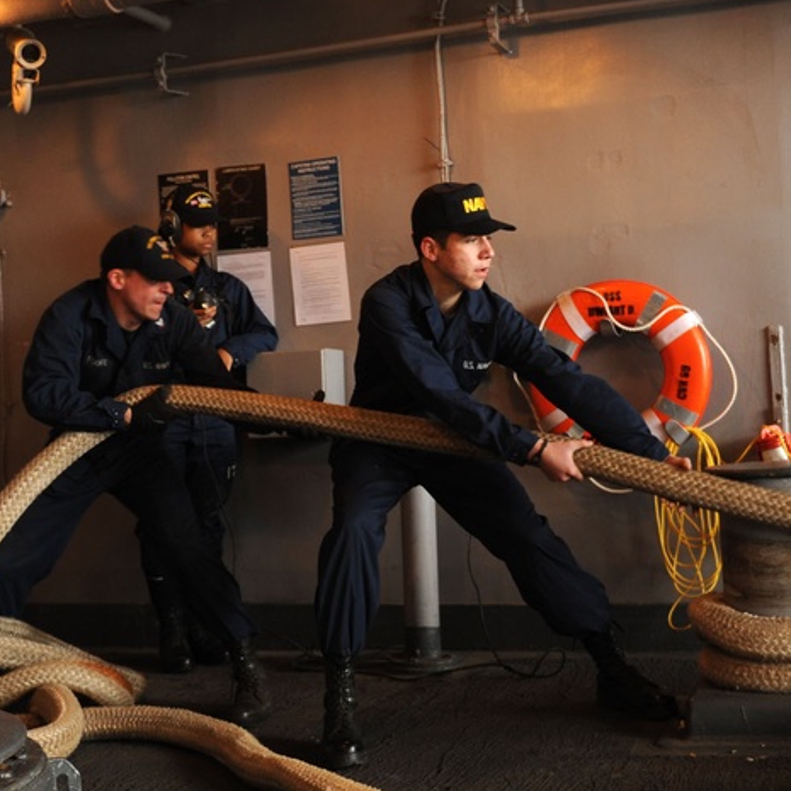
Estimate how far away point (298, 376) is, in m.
4.727
